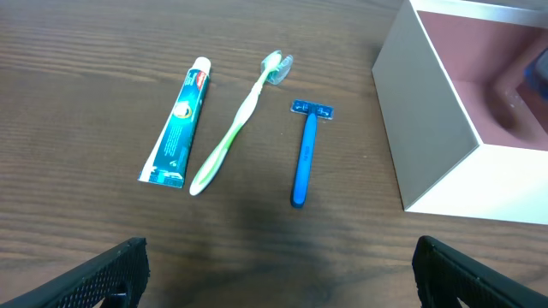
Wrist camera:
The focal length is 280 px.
If someone pokes the left side of the blue razor at column 303, row 107 from the camera's perspective, does it slide closer or farther with respect to the toothpaste at column 164, row 169?
Farther
If you stood in front of the camera looking at it, would the toothpaste at column 164, row 169 be on your right?
Yes
